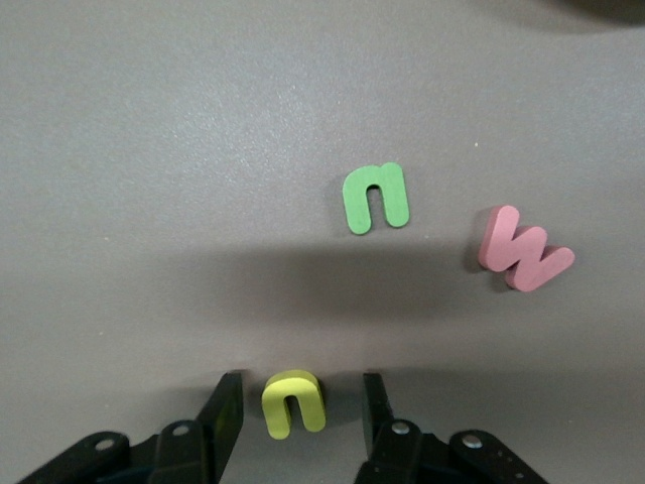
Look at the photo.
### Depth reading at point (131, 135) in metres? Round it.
Point (131, 135) is at a depth of 0.15 m.

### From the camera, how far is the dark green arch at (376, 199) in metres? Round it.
The distance from the camera to the dark green arch at (376, 199) is 0.15 m.

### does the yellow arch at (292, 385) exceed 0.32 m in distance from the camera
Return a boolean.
False

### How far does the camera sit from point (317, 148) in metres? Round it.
Along the camera's viewing axis, point (317, 148) is 0.15 m out.

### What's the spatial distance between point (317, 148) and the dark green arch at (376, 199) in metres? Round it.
The 3D distance between point (317, 148) and the dark green arch at (376, 199) comes to 0.03 m.

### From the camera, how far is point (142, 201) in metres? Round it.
The picture puts point (142, 201) at a depth of 0.15 m.

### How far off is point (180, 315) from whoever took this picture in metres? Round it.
The distance from the camera to point (180, 315) is 0.16 m.

